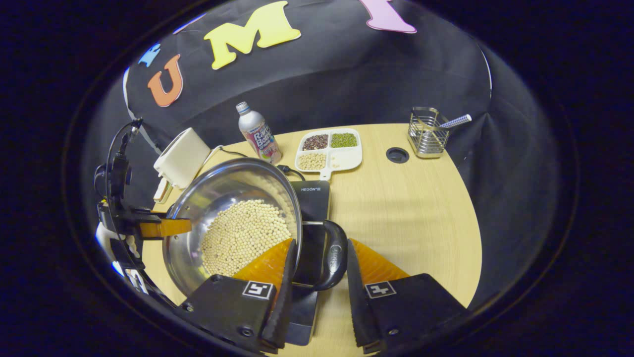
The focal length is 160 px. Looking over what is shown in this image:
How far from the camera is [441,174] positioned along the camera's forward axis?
273 millimetres

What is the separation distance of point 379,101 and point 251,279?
0.591 metres

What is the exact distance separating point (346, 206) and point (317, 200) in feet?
0.205

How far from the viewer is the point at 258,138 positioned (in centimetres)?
34.7

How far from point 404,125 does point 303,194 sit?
0.380 metres

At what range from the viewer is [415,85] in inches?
14.38

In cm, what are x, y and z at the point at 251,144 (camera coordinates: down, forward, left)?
(-10.6, 36.5, 16.7)

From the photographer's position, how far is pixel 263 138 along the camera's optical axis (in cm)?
35.4

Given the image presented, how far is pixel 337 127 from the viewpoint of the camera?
1.532ft

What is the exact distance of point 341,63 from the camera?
35.7 cm

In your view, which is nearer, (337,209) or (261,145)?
(337,209)

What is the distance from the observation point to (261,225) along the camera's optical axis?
0.229 m

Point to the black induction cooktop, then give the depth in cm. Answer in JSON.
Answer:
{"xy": [310, 196], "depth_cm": 26.7}

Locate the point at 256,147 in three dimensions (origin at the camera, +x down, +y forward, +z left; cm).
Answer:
(-9.7, 36.8, 15.4)

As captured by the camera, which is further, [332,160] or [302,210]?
[332,160]

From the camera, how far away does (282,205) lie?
0.733 ft

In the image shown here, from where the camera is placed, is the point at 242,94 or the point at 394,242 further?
the point at 242,94

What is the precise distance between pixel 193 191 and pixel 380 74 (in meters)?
0.605
